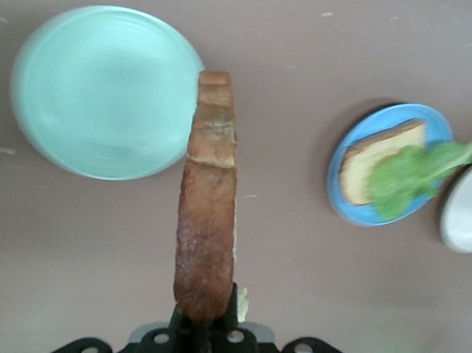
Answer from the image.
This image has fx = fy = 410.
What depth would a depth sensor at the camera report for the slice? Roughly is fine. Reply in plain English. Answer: Looks like 134 mm.
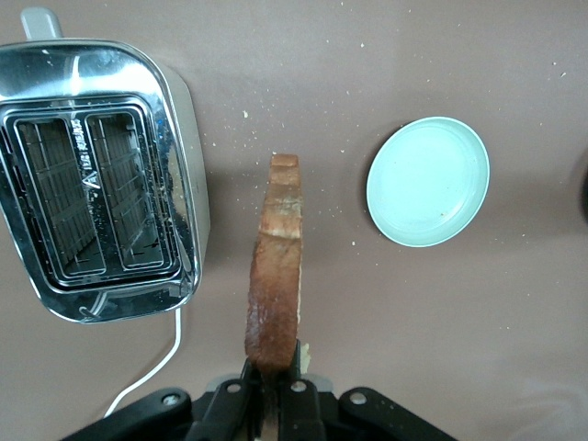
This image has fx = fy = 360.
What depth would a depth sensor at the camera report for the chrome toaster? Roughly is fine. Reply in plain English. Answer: Looks like 298 mm.
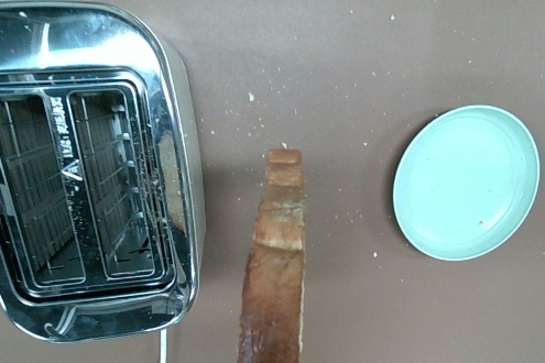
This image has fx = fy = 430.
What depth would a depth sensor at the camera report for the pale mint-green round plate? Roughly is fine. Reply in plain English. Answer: Looks like 551 mm.
